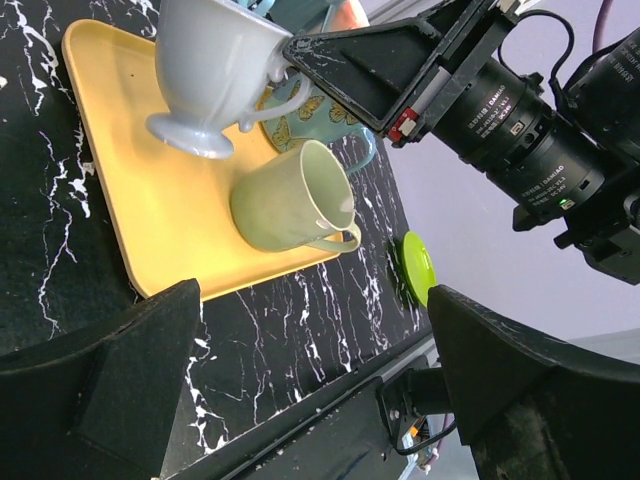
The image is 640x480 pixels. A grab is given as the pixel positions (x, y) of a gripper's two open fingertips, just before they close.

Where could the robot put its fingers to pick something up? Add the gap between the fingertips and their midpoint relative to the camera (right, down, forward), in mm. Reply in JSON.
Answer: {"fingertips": [[54, 119], [105, 140]], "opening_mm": 33, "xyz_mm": [-162, -76, 260]}

